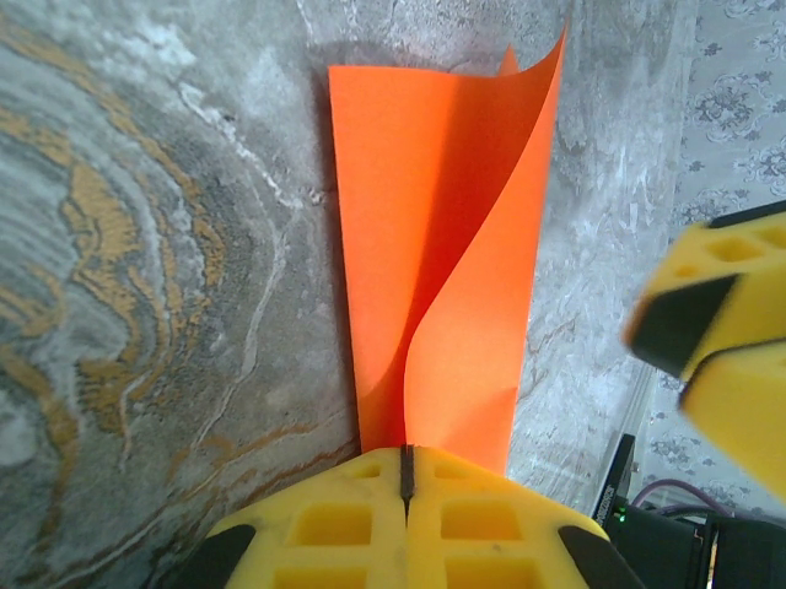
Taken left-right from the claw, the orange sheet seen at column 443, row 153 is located 0.7 centimetres to the right.
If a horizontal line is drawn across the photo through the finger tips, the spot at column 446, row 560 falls below it.
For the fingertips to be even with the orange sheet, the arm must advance 2.5 centimetres.
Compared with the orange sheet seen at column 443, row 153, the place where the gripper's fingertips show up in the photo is lower.
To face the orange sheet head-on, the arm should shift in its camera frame up.
